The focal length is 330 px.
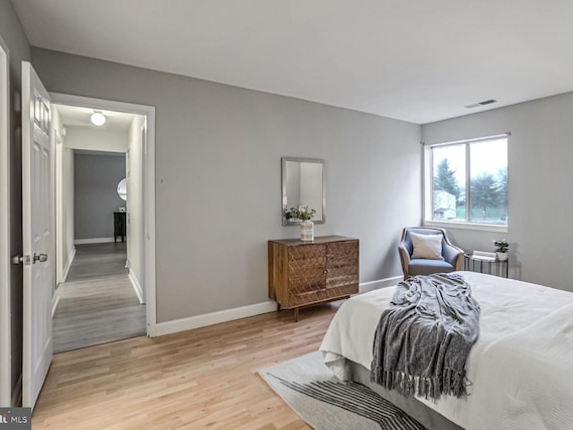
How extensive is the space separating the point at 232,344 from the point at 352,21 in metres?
2.79

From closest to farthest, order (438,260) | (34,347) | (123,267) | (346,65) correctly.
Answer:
(34,347) → (346,65) → (438,260) → (123,267)

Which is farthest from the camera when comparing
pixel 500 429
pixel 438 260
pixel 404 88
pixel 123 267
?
pixel 123 267

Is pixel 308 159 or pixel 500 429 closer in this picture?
pixel 500 429

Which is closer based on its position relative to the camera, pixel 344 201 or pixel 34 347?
pixel 34 347

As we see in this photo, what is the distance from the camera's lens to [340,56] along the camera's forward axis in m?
2.86

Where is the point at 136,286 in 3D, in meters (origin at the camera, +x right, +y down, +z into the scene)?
(-2.15, 1.02, 4.76)

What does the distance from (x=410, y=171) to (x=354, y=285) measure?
2234 mm

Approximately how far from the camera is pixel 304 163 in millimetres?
4099

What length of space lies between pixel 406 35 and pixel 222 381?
9.46ft

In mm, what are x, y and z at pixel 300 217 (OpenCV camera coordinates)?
(166, 23, 3919)

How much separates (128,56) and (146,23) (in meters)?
0.66

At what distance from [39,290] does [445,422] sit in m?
2.64

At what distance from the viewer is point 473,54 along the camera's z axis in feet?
9.16

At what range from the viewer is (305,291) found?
12.0 feet

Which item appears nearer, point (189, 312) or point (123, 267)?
point (189, 312)

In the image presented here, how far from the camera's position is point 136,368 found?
263cm

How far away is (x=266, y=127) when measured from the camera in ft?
12.5

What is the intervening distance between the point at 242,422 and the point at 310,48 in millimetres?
2720

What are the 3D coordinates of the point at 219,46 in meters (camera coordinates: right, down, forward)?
(-0.54, -1.35, 2.67)

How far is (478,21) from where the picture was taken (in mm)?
2266

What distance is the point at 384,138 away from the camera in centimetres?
489

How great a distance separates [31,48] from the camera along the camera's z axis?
2649mm
